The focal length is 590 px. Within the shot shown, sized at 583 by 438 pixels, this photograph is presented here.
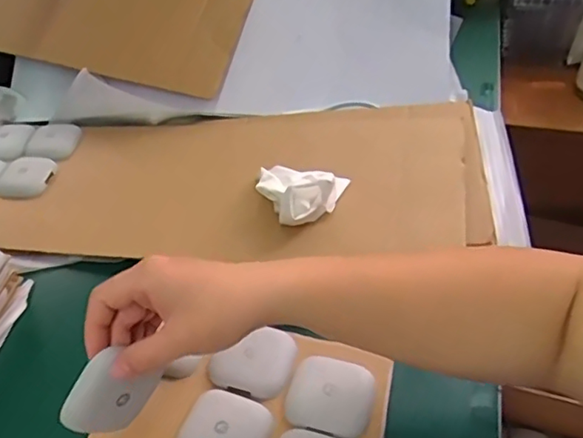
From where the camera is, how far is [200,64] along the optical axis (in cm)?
81.1

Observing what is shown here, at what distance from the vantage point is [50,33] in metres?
0.817

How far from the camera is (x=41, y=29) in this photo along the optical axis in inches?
32.02

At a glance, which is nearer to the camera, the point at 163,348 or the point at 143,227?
the point at 163,348

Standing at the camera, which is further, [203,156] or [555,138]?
[555,138]

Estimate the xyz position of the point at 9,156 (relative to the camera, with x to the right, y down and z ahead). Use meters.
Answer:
(-0.363, -0.080, 0.747)

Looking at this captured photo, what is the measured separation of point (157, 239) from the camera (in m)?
0.604

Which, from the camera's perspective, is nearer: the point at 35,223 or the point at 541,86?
the point at 35,223

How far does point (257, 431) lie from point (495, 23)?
0.780 meters

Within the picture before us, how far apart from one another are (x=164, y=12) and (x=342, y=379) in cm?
55.2

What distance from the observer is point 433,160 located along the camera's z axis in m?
0.628

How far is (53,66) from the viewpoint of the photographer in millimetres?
813

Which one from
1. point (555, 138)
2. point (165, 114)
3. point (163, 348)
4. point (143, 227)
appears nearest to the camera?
point (163, 348)

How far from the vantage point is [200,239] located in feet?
1.967

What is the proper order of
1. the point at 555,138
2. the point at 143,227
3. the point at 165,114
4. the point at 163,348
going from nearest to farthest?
the point at 163,348, the point at 143,227, the point at 165,114, the point at 555,138

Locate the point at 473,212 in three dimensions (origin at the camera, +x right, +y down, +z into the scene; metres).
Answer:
(0.180, -0.006, 0.590)

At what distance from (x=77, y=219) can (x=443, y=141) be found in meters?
0.406

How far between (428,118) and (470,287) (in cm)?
34.6

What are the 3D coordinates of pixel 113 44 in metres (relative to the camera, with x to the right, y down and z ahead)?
(-0.249, -0.243, 0.823)

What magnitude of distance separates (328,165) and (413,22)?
11.63 inches

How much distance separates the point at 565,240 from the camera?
3.324ft

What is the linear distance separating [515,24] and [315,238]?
595mm

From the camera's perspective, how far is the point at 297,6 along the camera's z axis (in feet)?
2.729
